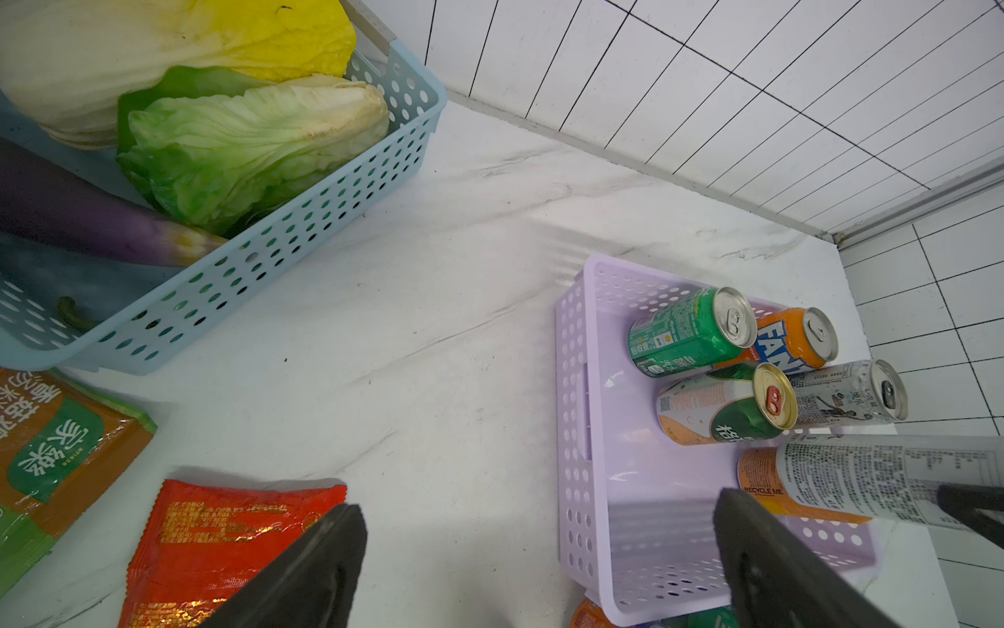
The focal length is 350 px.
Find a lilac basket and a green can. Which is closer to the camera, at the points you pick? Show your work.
Lilac basket: at (639, 487), depth: about 35.2 cm
Green can: at (695, 334), depth: about 31.0 cm
Compare the depths: 31.0 < 35.2
Closer: green can
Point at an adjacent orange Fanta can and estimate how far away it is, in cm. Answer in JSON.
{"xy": [796, 336], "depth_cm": 35.0}
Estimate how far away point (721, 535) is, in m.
0.09
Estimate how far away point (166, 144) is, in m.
0.19
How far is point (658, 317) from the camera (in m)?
0.35
